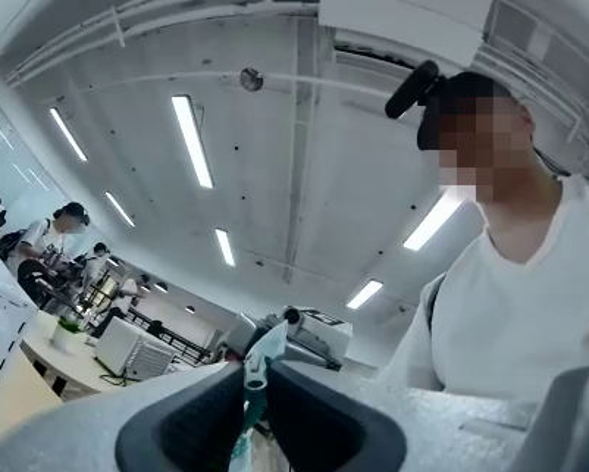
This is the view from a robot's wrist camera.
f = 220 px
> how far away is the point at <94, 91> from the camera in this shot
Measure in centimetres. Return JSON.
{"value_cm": 269.2}
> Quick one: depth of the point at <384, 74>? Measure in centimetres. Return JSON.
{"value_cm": 143.3}
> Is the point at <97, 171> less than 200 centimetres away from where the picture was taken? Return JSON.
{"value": false}
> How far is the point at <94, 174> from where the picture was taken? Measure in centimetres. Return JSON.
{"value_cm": 424.7}
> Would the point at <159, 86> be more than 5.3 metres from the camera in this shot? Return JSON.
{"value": false}
